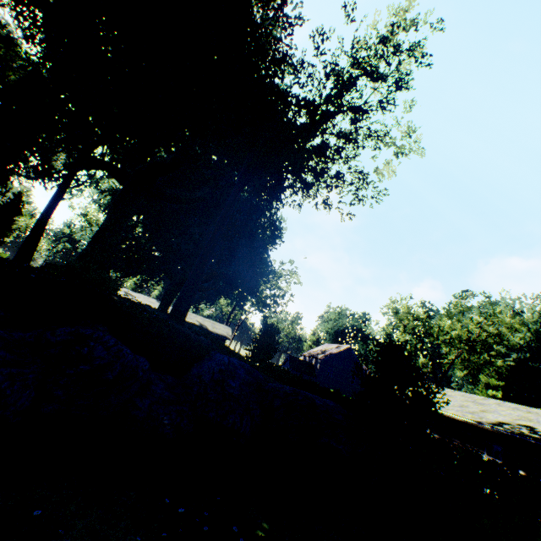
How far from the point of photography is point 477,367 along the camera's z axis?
62938 millimetres

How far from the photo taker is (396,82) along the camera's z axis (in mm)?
12133

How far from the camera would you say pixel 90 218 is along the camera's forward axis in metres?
56.3

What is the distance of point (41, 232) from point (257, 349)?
24108mm

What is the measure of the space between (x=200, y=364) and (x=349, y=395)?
51.2m

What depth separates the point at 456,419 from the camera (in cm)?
1911

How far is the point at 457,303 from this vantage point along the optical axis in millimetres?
37406

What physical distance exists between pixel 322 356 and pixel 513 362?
4114 centimetres

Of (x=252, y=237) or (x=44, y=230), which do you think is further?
(x=252, y=237)

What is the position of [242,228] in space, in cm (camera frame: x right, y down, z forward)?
(-321, -474, 3066)

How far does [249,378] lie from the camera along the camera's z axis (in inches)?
406

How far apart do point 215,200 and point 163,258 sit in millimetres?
10304

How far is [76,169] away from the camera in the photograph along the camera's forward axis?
750 inches

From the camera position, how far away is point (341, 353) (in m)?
53.9

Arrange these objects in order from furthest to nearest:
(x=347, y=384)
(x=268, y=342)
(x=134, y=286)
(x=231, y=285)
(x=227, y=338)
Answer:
(x=134, y=286) > (x=347, y=384) > (x=227, y=338) > (x=231, y=285) > (x=268, y=342)

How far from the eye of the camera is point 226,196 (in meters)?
31.4

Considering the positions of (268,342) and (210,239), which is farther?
(268,342)

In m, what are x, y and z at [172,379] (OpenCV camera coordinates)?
(-3.33, 3.67, 9.14)

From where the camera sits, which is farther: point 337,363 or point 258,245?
point 337,363

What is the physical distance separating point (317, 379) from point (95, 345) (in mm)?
50569

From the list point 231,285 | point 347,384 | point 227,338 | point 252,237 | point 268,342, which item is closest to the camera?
point 252,237

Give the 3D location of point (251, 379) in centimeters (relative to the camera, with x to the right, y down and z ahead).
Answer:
(-73, 415, 1034)

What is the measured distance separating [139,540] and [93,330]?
15.7 ft
